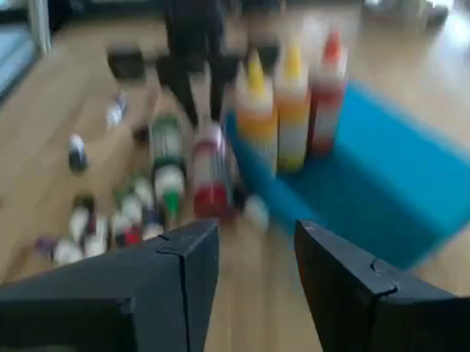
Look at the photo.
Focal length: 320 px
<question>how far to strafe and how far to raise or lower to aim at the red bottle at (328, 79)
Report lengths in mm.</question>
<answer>Jog 69 millimetres right and 38 millimetres up.</answer>
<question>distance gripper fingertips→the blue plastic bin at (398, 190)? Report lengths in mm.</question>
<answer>About 201 millimetres from the blue plastic bin at (398, 190).</answer>
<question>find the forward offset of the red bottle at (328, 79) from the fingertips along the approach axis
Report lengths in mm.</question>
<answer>The red bottle at (328, 79) is 178 millimetres ahead.</answer>
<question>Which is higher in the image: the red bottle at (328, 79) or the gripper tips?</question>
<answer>In the image, the red bottle at (328, 79) appears higher than the gripper tips.</answer>
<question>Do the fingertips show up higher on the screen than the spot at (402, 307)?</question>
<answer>Yes.</answer>
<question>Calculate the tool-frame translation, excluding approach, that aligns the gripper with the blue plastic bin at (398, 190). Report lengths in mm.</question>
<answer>The sideways and vertical offset from the gripper's axis to the blue plastic bin at (398, 190) is 128 millimetres right and 48 millimetres down.</answer>
